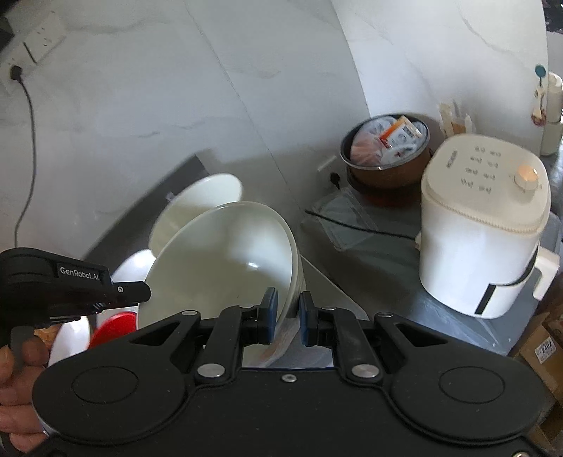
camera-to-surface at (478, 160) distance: 0.283 meters
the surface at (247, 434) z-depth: 0.037 meters
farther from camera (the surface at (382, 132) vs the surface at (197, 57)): The surface at (382, 132)
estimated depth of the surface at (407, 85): 0.572 meters
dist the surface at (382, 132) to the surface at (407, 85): 0.180 meters
